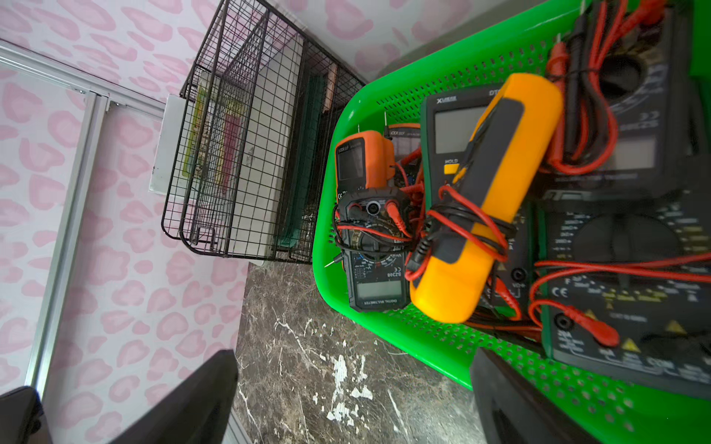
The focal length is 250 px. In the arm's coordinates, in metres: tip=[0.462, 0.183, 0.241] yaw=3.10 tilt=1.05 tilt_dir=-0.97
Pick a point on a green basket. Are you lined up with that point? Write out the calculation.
Green basket: at (626, 412)
Going straight down, the gripper lands at: (497, 335)
Error right in the image: about 0.064 m
Error up in the image: about -0.032 m
Image right, in the arm's axes = (cos(yaw), sin(yaw)) = (cos(3.10), sin(3.10)) = (-0.999, 0.042)
Image up, in the arm's axes = (-sin(yaw), cos(yaw)) = (-0.042, -0.999)
Move = error right * image right + error up * image up = 0.064 * (-0.999, 0.042) + (-0.032) * (-0.042, -0.999) = (-0.063, 0.035) m
Goal = tip + move = (0.462, 0.183) + (-0.063, 0.035) = (0.399, 0.218) m
Length of the move = sqrt((-0.063)^2 + 0.035^2) = 0.072 m
Lined up (within 0.02 m)? 0.072 >= 0.02, so no
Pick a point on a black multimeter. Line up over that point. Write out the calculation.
Black multimeter: at (453, 108)
Going straight down, the gripper lands at: (497, 335)
Error right in the image: about 0.001 m
Error up in the image: about 0.183 m
Image right, in the arm's axes = (cos(yaw), sin(yaw)) = (cos(3.10), sin(3.10)) = (-0.999, 0.042)
Image up, in the arm's axes = (-sin(yaw), cos(yaw)) = (-0.042, -0.999)
Move = error right * image right + error up * image up = 0.001 * (-0.999, 0.042) + 0.183 * (-0.042, -0.999) = (-0.009, -0.183) m
Goal = tip + move = (0.462, 0.183) + (-0.009, -0.183) = (0.453, 0.000) m
Length of the move = sqrt((-0.009)^2 + (-0.183)^2) = 0.183 m
Lined up before moving (within 0.02 m)? 0.183 >= 0.02, so no
